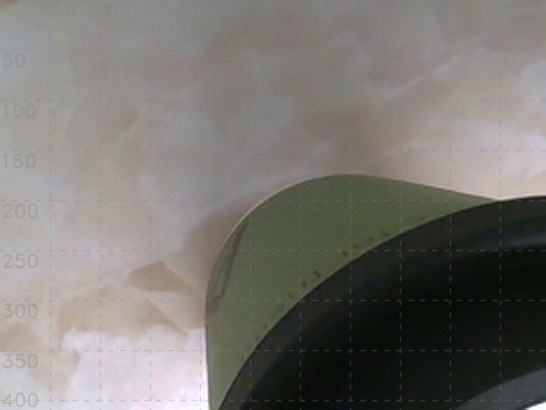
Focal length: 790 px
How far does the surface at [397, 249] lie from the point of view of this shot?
The scene depth at the surface at [397, 249] is 8.4 centimetres.

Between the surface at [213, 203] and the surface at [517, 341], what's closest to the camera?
Between the surface at [213, 203] and the surface at [517, 341], the one closer to the camera is the surface at [517, 341].

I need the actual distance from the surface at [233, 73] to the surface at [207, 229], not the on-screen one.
Between the surface at [233, 73] and the surface at [207, 229], the distance is 3.7 centimetres.

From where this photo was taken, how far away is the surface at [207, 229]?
The surface at [207, 229] lies at roughly 19.5 centimetres from the camera.

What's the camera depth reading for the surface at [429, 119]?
The z-distance from the camera to the surface at [429, 119] is 20.0 centimetres.

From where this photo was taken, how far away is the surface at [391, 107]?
From the viewpoint of this photo, the surface at [391, 107] is 19.7 centimetres away.

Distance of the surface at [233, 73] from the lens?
The depth of the surface at [233, 73] is 18.9 centimetres.

